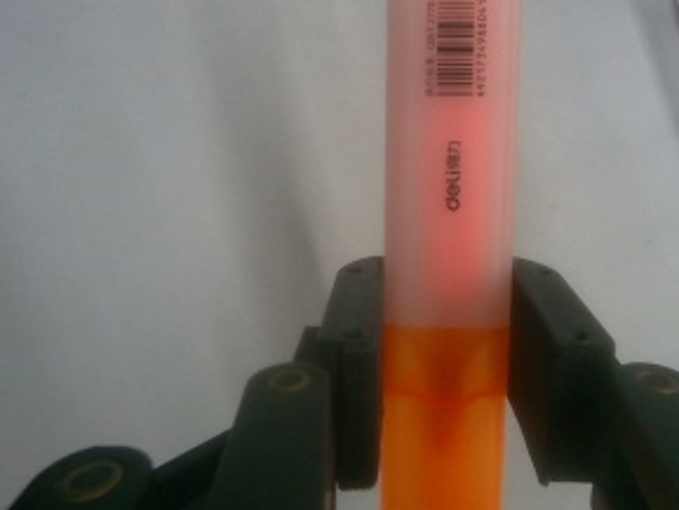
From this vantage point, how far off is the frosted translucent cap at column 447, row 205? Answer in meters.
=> About 0.076 meters from the camera.
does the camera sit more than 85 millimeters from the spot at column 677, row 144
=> yes
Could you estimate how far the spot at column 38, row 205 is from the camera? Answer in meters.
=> 0.141 meters from the camera.
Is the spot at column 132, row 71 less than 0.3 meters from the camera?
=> yes
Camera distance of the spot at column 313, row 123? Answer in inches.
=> The camera is 6.5 inches from the spot at column 313, row 123.
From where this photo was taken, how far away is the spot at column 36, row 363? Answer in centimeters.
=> About 13.6 centimeters from the camera.
